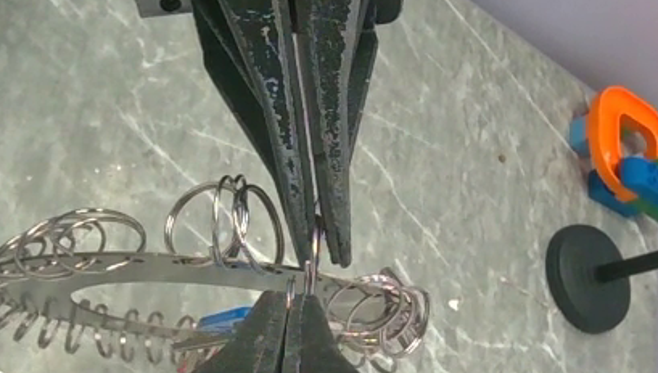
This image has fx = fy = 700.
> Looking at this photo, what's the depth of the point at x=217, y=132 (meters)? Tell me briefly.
The camera is separated from the point at x=217, y=132 by 0.534m.
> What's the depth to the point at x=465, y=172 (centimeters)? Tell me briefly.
The depth of the point at x=465, y=172 is 66.4cm.
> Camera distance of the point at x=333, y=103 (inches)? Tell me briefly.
The camera is separated from the point at x=333, y=103 by 6.2in.
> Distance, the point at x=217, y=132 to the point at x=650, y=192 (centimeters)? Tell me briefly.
The vector from the point at x=217, y=132 to the point at x=650, y=192 has a length of 45.7cm.
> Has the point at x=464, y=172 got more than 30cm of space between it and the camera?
yes
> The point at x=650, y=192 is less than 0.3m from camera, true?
no
